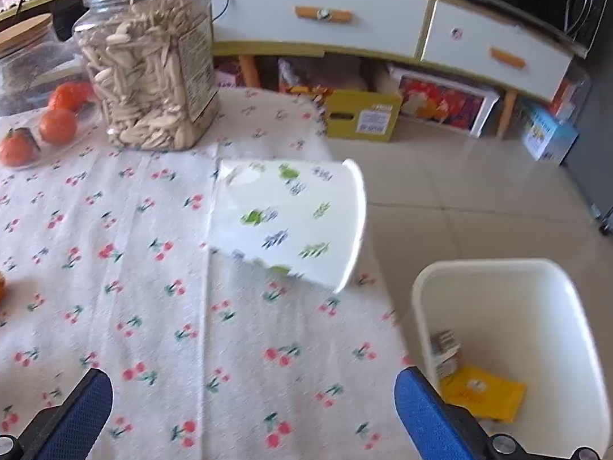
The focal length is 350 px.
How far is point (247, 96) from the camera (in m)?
0.32
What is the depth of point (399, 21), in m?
0.57
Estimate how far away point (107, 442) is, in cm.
15.9
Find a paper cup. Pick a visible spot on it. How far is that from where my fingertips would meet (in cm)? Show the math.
Where the fingertips would meet: pixel (258, 372), depth ≈ 12.9 cm
Paper cup: pixel (291, 216), depth ≈ 18.0 cm
Forward = object depth - fingertip depth = 18.0 - 12.9 = 5.1 cm
Right of the fingertips ≈ 1.8 cm
Down from the fingertips ≈ -6.7 cm
Straight-line distance = sqrt(forward^2 + right^2 + down^2) = sqrt(5.1^2 + 1.8^2 + (-6.7)^2) = 8.6 cm
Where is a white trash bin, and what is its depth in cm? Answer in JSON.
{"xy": [514, 313], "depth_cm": 33.6}
